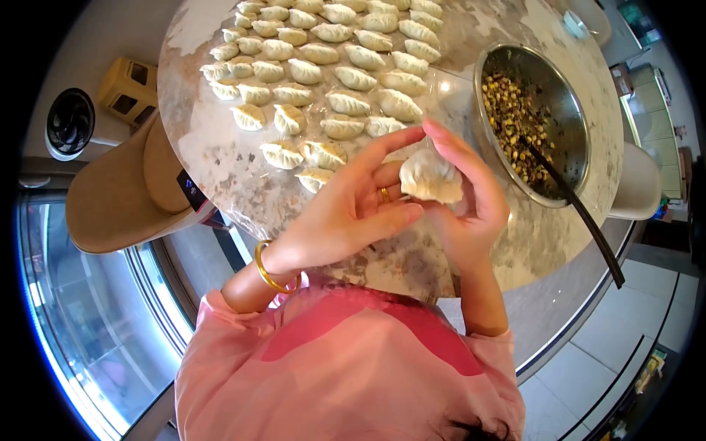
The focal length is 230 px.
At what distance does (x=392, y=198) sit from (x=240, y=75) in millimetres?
315

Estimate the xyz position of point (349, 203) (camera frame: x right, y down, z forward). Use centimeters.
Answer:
(-1.0, -0.7, 16.7)

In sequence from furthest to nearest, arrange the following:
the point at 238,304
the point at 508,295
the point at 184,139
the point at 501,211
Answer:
the point at 508,295 → the point at 184,139 → the point at 238,304 → the point at 501,211

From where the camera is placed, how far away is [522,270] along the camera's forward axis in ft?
1.03

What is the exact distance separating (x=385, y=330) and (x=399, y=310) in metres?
0.07

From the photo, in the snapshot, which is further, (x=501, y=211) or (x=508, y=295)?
(x=508, y=295)

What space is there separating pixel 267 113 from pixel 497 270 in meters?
0.43

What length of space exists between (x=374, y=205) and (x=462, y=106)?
0.772ft

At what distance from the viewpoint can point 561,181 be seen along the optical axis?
8.89 inches

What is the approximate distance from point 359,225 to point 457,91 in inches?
11.30

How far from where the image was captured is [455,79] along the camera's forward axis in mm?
296

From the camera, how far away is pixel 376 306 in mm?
274

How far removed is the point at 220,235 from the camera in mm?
966

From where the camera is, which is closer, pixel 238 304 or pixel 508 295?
pixel 238 304

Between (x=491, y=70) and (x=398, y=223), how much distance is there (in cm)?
30.6

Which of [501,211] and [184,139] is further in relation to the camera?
[184,139]

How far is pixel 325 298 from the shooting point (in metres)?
0.27

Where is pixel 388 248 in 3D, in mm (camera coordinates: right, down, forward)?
(35, 49, 306)

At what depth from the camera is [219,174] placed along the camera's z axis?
29.2 cm

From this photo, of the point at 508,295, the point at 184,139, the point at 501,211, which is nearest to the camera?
the point at 501,211

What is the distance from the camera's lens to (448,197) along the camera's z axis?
0.542 ft

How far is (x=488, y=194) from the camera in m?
0.15

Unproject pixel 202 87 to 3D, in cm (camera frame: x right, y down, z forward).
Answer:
(-28.4, -22.2, 27.8)
